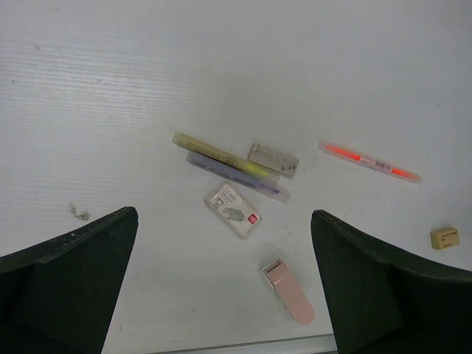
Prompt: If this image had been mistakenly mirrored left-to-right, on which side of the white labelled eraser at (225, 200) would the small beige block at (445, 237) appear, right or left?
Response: Left

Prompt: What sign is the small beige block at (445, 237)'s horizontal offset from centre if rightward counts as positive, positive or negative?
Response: Positive

